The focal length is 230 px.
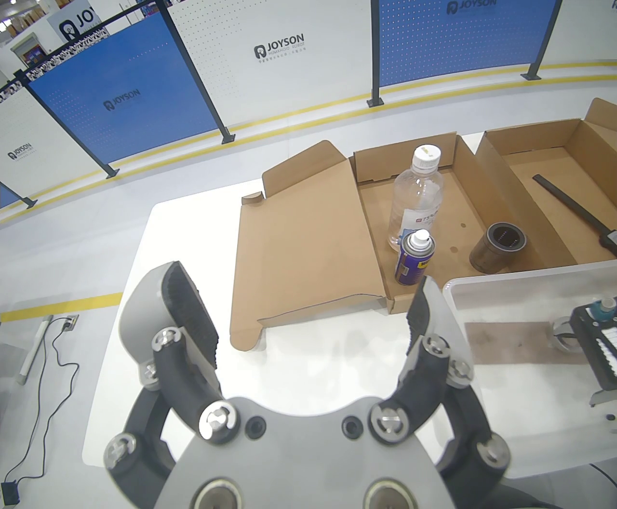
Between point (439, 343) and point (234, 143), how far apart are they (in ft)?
8.54

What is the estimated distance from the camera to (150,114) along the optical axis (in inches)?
83.58

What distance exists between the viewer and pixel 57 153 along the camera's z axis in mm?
2361

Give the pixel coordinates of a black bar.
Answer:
(573, 207)

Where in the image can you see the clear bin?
(481, 283)

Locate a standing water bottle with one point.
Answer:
(417, 193)

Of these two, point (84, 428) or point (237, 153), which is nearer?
point (84, 428)

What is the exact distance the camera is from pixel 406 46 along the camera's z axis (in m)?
1.76

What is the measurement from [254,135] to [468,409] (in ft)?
8.54

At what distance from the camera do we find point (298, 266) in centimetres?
40.5

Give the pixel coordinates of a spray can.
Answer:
[415, 257]

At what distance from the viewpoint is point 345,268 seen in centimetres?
36.0

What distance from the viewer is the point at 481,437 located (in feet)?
0.21

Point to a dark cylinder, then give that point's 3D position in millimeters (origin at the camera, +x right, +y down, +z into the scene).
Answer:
(495, 245), at (266, -27, 310)

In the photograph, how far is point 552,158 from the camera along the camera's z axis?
1.436ft

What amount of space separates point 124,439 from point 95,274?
7.628ft

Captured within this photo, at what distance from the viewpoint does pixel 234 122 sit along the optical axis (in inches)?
88.99

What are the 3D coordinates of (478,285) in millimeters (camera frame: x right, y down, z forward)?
(212, 25, 273)

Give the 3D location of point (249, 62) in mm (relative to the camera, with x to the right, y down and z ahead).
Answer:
(-454, -1675, 1833)

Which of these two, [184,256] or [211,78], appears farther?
[211,78]

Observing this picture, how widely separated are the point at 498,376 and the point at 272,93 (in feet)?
8.28

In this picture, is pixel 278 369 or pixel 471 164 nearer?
pixel 278 369
